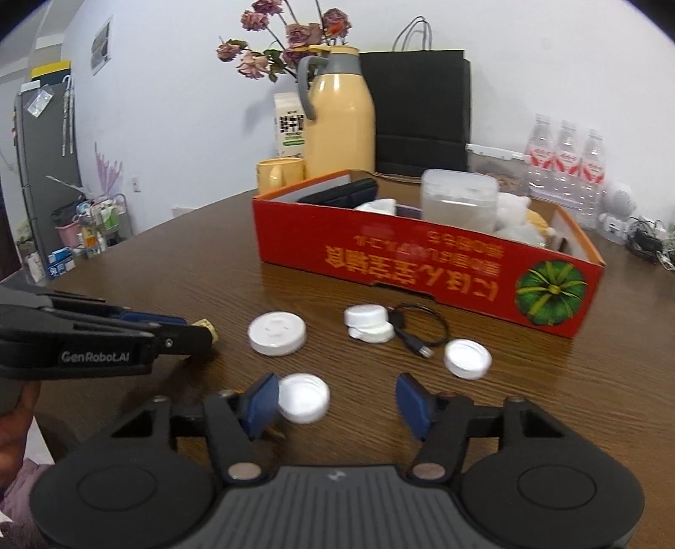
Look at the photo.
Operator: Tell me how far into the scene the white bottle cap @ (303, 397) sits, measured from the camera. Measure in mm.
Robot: About 166 mm from the camera.
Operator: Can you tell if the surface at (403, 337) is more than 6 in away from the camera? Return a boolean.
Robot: True
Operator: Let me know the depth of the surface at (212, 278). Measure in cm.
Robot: The surface at (212, 278) sits about 30.7 cm away.
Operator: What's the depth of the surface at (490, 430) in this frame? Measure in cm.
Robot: Somewhere near 8.2 cm.
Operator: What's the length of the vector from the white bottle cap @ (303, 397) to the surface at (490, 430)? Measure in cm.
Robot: Straight line: 10.7 cm.
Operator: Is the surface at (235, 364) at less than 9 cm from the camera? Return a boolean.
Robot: False
